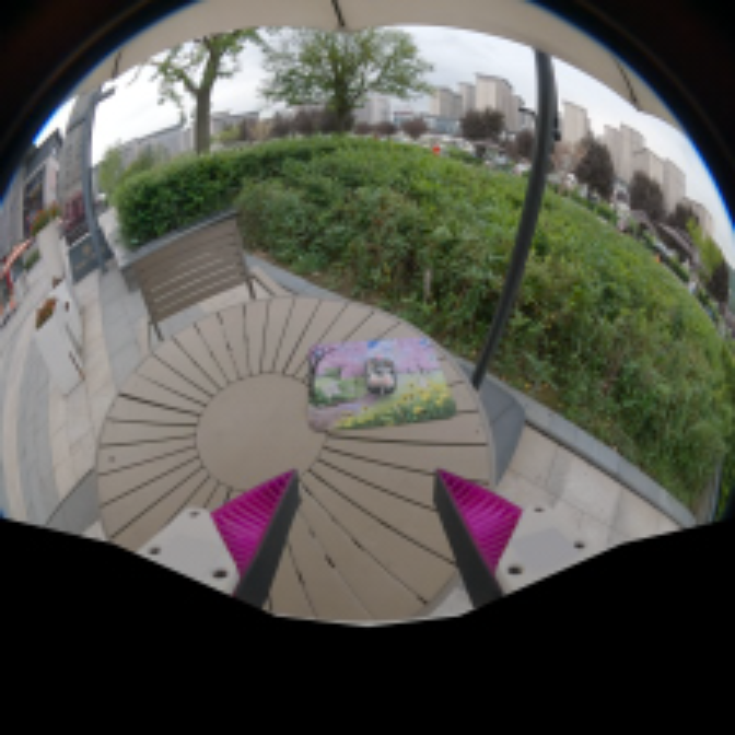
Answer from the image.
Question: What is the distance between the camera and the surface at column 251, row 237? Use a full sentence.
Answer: In this image, the depth of the surface at column 251, row 237 is roughly 2.65 metres.

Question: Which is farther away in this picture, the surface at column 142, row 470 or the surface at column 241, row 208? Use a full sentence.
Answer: Comparing the surface at column 142, row 470 with the surface at column 241, row 208, the object at greater depth is the surface at column 241, row 208.

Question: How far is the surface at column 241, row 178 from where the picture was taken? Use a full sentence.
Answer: As far as I can tell, the surface at column 241, row 178 is 2.80 metres from the camera.

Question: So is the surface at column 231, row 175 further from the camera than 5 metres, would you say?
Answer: No

